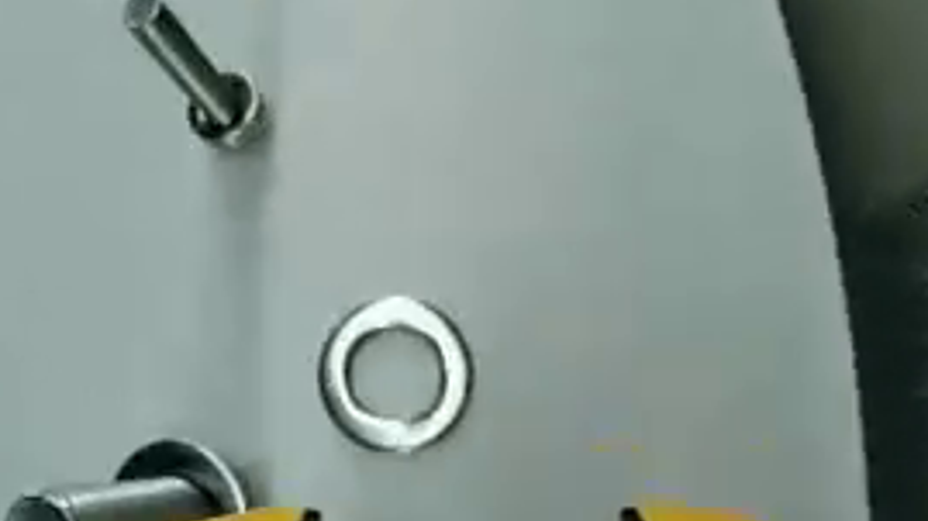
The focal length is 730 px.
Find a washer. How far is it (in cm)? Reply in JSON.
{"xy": [415, 315], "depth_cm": 17.2}
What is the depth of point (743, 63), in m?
0.19
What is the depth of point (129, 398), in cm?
17.3
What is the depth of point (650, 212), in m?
0.18
